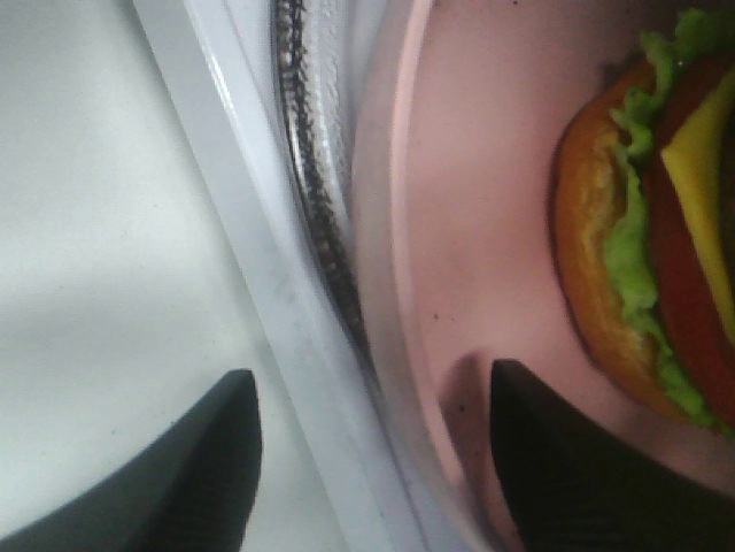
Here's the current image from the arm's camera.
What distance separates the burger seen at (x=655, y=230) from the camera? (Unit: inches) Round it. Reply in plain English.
The depth of the burger seen at (x=655, y=230) is 5 inches.
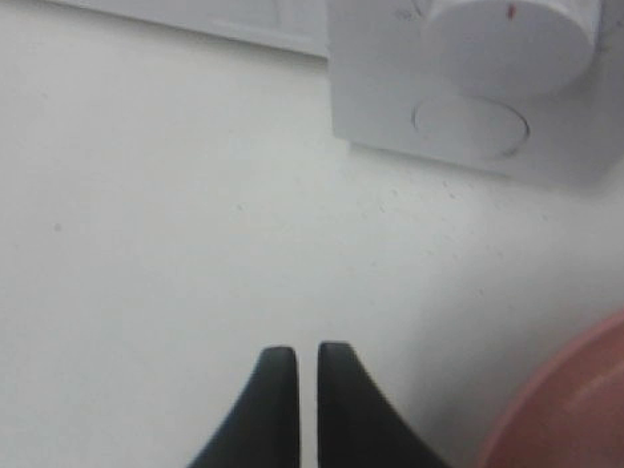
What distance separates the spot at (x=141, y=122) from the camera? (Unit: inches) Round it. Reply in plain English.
The depth of the spot at (x=141, y=122) is 10 inches.
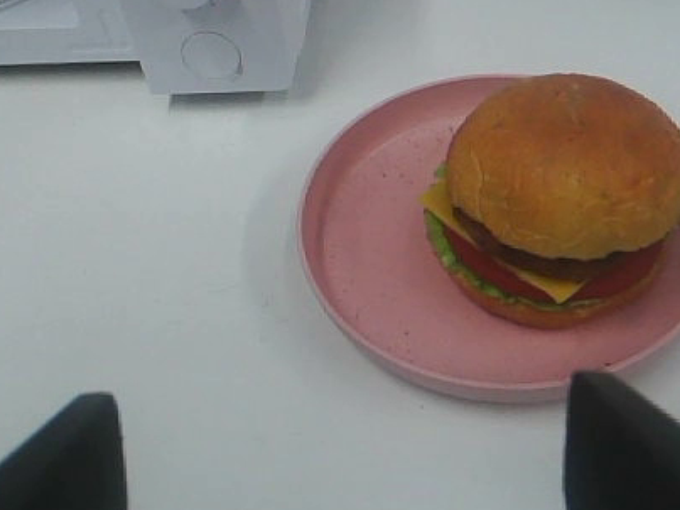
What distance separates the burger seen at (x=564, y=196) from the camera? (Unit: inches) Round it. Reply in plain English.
The depth of the burger seen at (x=564, y=196) is 14 inches.
